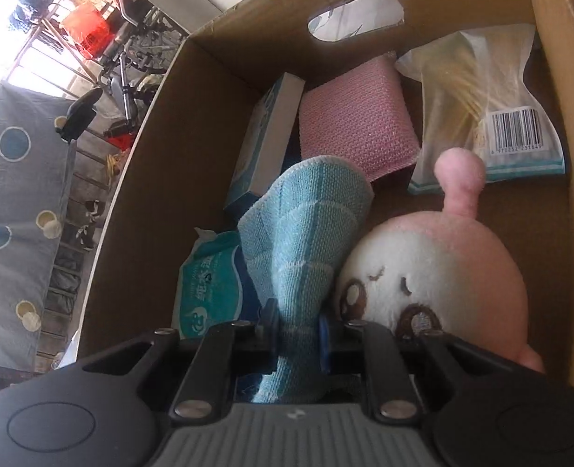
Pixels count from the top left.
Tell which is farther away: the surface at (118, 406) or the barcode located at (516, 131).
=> the barcode located at (516, 131)
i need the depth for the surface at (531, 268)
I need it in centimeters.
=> 15.2 cm
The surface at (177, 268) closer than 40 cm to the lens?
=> yes
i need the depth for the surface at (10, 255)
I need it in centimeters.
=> 165.3 cm
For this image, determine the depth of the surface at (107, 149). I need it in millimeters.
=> 2046 mm
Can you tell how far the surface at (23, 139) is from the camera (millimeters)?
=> 1665 mm
